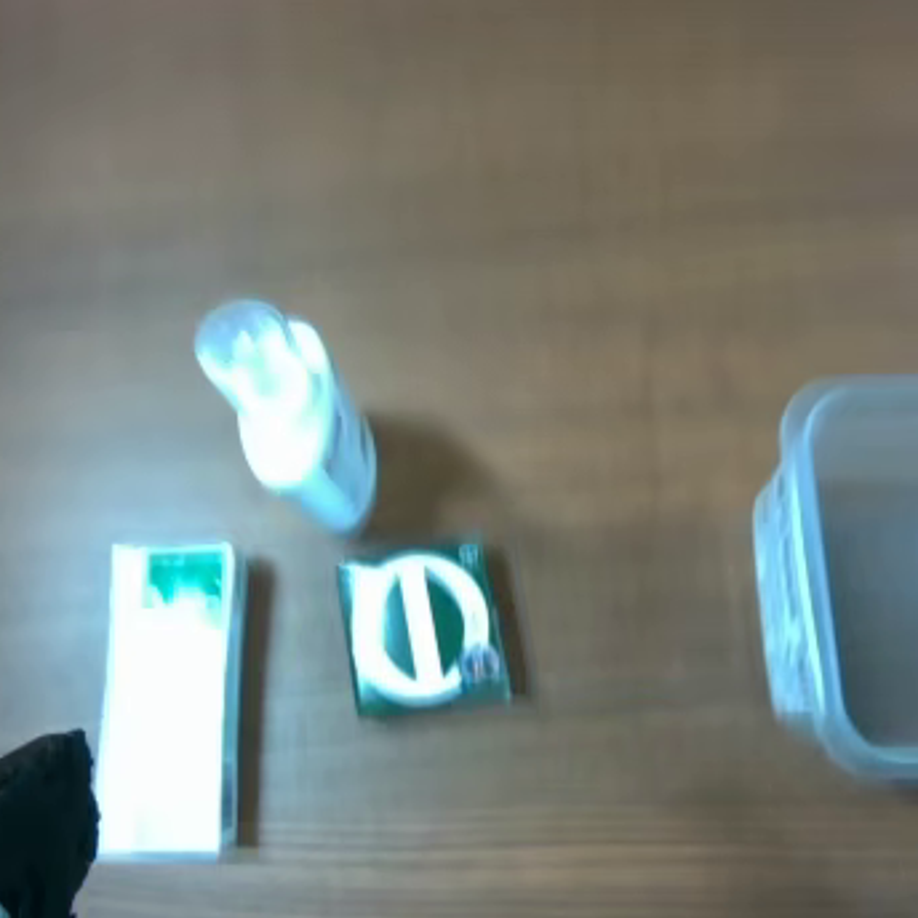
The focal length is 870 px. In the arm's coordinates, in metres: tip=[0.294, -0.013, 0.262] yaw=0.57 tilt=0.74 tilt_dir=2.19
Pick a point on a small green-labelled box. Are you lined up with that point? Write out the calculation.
Small green-labelled box: at (428, 660)
Where the gripper would land, going straight down: (542, 738)
Offset right in the picture ~ -0.045 m
Offset up in the picture ~ 0.030 m
Picture right, in the arm's axes = (cos(yaw), sin(yaw)) = (cos(0.57), sin(0.57)) = (0.842, 0.540)
Picture up, in the arm's axes = (-sin(yaw), cos(yaw)) = (-0.540, 0.842)
Move = offset right * picture right + offset up * picture up = -0.045 * (0.842, 0.540) + 0.030 * (-0.540, 0.842) = (-0.054, 0.001) m
New position = tip + move = (0.294, -0.013) + (-0.054, 0.001) = (0.240, -0.012) m
Length of the move = sqrt((-0.054)**2 + 0.001**2) = 0.054 m
Lined up (within 0.02 m)? 0.054 >= 0.02, so no
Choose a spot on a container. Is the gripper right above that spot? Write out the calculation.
Container: at (908, 641)
Where the gripper would land, going straight down: (542, 738)
Offset right in the picture ~ 0.156 m
Offset up in the picture ~ 0.040 m
Picture right, in the arm's axes = (cos(yaw), sin(yaw)) = (cos(0.57), sin(0.57)) = (0.842, 0.540)
Picture up, in the arm's axes = (-sin(yaw), cos(yaw)) = (-0.540, 0.842)
Move = offset right * picture right + offset up * picture up = 0.156 * (0.842, 0.540) + 0.040 * (-0.540, 0.842) = (0.110, 0.118) m
New position = tip + move = (0.294, -0.013) + (0.110, 0.118) = (0.404, 0.105) m
Length of the move = sqrt(0.110**2 + 0.118**2) = 0.161 m
Lined up (within 0.02 m)? 0.161 >= 0.02, so no
